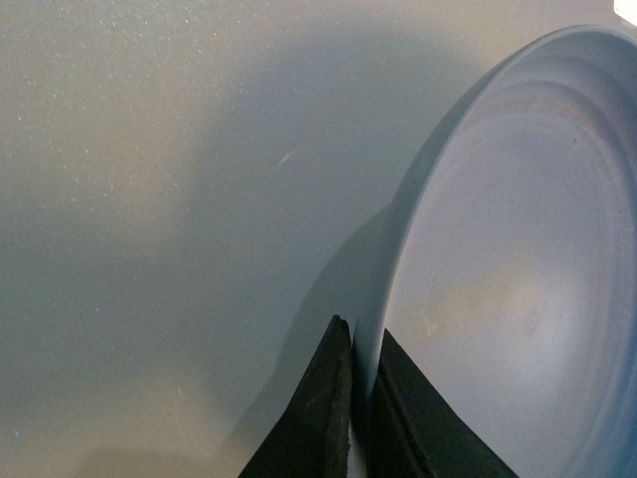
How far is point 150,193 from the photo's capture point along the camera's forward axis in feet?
0.391

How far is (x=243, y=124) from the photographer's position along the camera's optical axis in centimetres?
13.2

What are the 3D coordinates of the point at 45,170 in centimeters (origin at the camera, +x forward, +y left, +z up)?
(10.8, 7.5, 2.0)

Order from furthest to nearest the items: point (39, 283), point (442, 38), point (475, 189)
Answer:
point (442, 38) → point (475, 189) → point (39, 283)

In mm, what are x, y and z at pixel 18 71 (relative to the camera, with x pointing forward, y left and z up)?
(106, 80, 46)

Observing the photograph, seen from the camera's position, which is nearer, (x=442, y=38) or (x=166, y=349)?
(x=166, y=349)

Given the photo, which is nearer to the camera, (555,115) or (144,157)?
(144,157)

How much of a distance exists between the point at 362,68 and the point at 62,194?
11.2 cm

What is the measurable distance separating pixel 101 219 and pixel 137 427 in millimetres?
62

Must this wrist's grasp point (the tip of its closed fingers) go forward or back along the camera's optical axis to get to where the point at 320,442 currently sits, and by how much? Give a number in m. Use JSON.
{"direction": "back", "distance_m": 0.040}

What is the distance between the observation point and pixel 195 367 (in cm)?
12.3

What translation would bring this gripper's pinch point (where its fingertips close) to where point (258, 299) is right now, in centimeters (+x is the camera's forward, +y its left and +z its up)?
(3.0, 2.9, 0.3)

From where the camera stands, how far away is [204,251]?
4.92 inches

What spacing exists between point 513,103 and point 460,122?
5.8 centimetres

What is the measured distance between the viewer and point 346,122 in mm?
148

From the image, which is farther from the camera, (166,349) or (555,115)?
(555,115)

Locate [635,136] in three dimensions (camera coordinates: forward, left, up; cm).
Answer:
(16.1, -13.0, 4.4)

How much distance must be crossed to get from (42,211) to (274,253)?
2.65 inches

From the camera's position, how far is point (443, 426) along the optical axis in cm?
6.6

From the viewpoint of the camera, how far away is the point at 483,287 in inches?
5.22

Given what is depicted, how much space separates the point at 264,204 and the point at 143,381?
66mm

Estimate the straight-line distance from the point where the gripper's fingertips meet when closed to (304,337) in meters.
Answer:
0.039

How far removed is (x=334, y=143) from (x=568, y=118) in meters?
0.086

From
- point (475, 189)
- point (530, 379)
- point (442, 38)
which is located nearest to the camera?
point (475, 189)

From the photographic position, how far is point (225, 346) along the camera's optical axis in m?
0.127

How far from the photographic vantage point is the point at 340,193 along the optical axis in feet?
0.477

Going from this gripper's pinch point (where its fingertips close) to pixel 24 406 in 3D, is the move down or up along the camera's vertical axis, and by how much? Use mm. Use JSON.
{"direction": "down", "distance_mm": 22}
